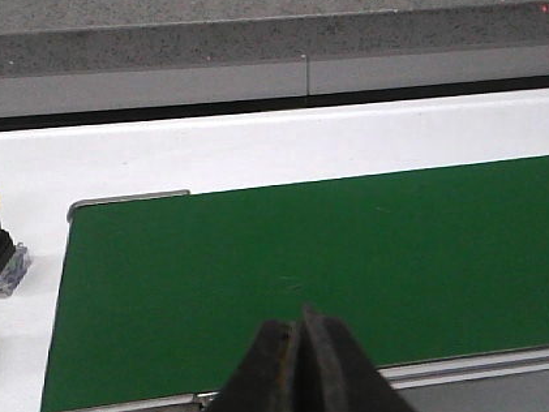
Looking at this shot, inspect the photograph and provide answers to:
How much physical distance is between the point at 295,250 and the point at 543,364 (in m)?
0.15

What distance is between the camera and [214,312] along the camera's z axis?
35.9 centimetres

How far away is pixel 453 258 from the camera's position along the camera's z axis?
0.38 metres

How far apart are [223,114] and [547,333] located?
1.234 ft

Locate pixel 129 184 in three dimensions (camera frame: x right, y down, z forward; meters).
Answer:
(-0.122, -0.018, 0.545)

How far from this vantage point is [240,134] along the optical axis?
0.59 meters

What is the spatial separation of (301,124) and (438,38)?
0.479 feet

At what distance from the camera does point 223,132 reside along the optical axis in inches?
23.39

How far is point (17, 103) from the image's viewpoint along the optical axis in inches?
23.52

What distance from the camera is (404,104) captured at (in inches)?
24.23

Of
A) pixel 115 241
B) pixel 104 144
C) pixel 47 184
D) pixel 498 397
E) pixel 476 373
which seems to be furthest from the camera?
pixel 104 144

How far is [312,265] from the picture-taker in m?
0.38

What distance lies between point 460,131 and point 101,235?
0.34 m

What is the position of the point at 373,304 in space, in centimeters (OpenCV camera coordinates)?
(5.6, 5.5, 35.7)

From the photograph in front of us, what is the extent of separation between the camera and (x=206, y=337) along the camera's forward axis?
13.64 inches

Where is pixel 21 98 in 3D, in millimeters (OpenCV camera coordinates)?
(-229, -97, 592)

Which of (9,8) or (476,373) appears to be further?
(9,8)

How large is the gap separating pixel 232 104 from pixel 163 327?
0.31 metres

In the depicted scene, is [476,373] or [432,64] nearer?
[476,373]

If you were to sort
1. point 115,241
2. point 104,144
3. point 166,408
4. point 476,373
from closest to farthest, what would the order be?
point 166,408 → point 476,373 → point 115,241 → point 104,144

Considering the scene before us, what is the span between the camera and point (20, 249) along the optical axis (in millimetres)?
465

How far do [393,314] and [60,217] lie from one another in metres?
0.29

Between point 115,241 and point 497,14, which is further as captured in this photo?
point 497,14
